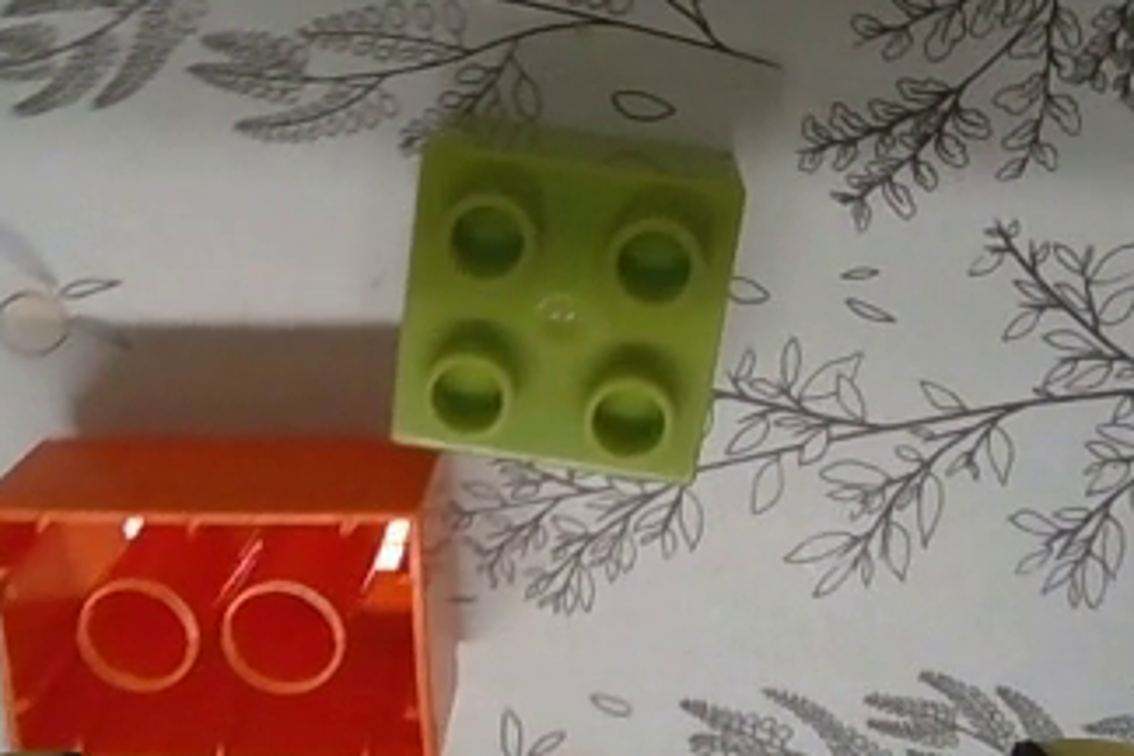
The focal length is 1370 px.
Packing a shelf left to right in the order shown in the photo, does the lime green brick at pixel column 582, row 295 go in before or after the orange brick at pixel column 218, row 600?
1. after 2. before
1
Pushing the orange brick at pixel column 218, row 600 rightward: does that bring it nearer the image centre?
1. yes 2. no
1
